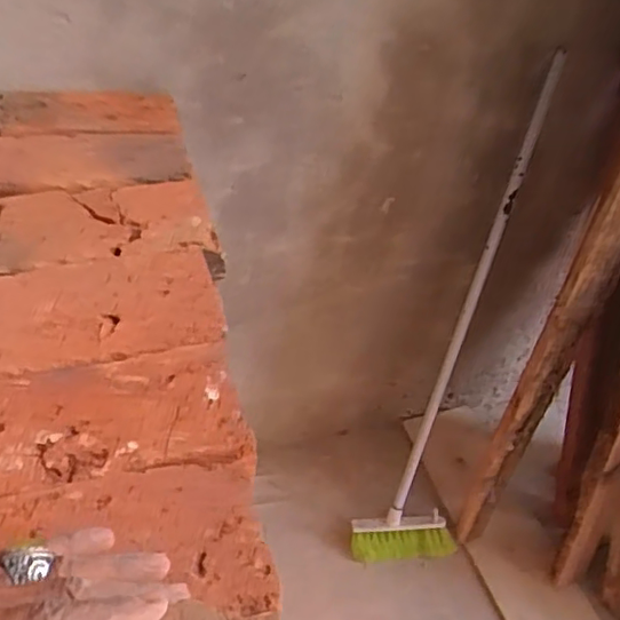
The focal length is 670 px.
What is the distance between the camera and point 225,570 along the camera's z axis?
371 millimetres

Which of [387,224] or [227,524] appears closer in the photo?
[227,524]

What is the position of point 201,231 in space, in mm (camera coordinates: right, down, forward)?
(-95, -69, 580)

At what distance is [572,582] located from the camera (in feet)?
3.508

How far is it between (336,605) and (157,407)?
75.0 cm

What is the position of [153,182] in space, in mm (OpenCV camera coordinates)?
(-144, -118, 610)

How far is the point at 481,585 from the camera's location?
110.6 cm

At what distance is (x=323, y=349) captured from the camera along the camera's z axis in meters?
1.092

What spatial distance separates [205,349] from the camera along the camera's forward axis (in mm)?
490

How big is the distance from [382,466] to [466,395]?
0.708ft

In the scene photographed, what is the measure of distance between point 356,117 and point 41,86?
0.374 metres

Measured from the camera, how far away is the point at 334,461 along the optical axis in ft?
4.098

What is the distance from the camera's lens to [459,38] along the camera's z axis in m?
0.787

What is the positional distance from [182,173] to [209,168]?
0.757 feet

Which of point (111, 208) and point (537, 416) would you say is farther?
point (537, 416)

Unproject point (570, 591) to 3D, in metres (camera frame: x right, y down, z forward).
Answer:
(0.417, 0.451, 1.083)

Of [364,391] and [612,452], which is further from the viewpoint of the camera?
[364,391]

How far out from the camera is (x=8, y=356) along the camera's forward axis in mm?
469

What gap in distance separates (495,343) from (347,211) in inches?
17.92

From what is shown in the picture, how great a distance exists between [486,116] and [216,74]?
36.9 centimetres

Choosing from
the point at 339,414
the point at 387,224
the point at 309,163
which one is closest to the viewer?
the point at 309,163

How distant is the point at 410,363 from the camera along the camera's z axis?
3.940 feet

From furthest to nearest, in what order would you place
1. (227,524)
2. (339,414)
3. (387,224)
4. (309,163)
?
(339,414)
(387,224)
(309,163)
(227,524)
